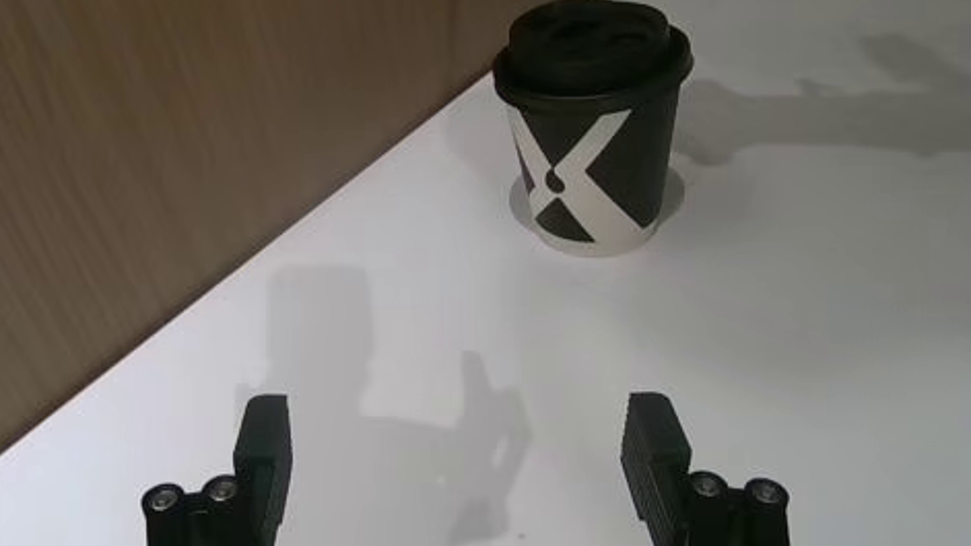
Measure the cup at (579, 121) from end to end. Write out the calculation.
True size ≈ 12.3 cm
Endpoints: (553, 247), (606, 1)
Size in the image = sqrt((606 - 553)^2 + (247 - 1)^2) = 252 px
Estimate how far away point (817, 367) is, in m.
0.33
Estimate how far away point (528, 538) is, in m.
0.29
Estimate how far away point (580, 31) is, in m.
0.37
